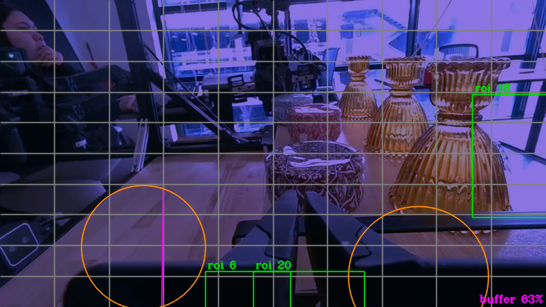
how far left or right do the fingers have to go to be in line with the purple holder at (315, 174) 0.4 inches to the right
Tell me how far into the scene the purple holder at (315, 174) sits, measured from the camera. roughly 5.9 inches
